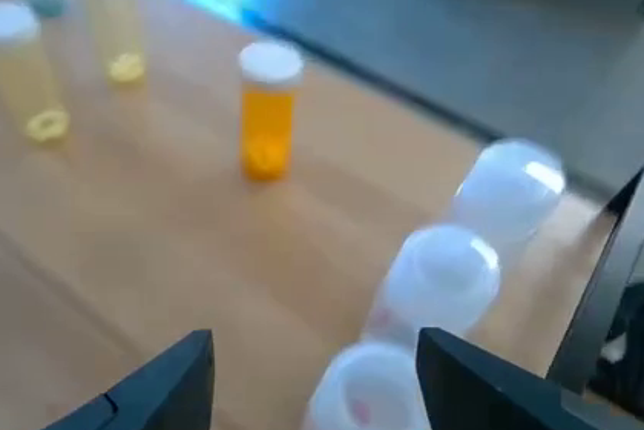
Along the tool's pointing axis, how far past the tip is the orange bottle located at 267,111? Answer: Approx. 12.4 centimetres.
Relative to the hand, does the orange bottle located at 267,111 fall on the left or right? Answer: It's left for the orange bottle located at 267,111.
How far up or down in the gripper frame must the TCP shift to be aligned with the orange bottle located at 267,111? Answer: Looks like 4.2 centimetres up.
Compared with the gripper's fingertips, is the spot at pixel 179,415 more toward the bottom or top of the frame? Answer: The spot at pixel 179,415 is nearer the bottom of the frame than the gripper's fingertips.
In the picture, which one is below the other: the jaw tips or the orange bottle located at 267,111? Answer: In the picture, the jaw tips are below the orange bottle located at 267,111.
